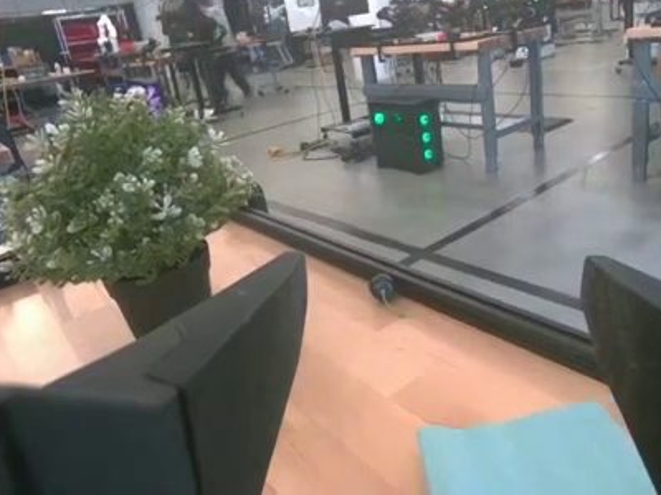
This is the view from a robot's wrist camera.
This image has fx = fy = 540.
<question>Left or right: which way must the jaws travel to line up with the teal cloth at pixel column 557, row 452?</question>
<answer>Looks like right.</answer>
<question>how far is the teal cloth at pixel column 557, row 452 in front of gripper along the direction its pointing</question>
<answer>That'd be 0.126 meters.</answer>
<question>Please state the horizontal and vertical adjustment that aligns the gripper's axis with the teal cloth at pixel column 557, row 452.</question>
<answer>It's 0.077 meters to the right and 0.176 meters down.</answer>
